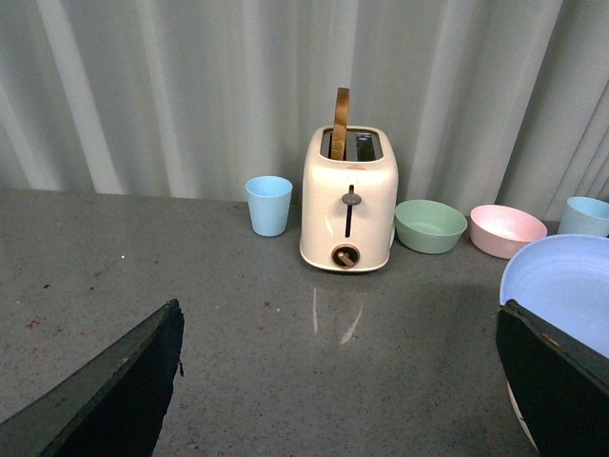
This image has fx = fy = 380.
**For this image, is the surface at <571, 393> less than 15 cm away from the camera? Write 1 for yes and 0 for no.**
1

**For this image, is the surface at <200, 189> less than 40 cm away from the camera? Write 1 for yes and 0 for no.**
0

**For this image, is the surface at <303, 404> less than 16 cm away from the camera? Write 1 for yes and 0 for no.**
0

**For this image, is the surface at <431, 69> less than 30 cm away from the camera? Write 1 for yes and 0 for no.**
0

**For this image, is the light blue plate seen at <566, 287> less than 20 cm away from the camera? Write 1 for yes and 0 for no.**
0

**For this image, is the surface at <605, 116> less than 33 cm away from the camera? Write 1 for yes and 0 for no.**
0

